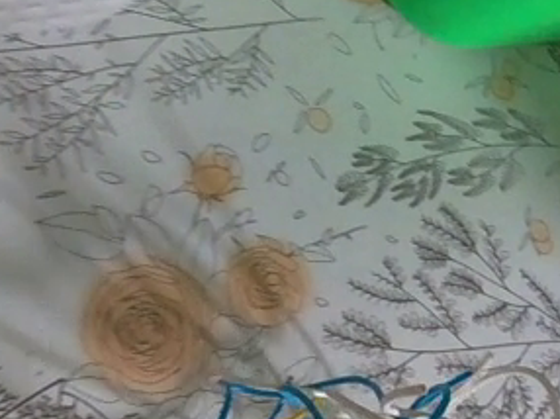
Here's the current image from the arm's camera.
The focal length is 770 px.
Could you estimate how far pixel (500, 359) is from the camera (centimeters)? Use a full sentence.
In camera coordinates, pixel (500, 359) has a depth of 27.4 cm.
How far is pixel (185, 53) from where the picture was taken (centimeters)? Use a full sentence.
Measured from the camera, pixel (185, 53) is 25.5 cm away.
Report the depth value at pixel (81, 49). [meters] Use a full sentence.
Pixel (81, 49) has a depth from the camera of 0.239 m.
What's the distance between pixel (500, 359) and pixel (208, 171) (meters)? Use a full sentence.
In the real scene, pixel (500, 359) and pixel (208, 171) are separated by 0.123 m, point to point.
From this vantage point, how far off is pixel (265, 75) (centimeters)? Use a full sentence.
The distance between the lens and pixel (265, 75) is 26.7 cm.
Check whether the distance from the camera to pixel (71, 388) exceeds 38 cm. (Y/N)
N
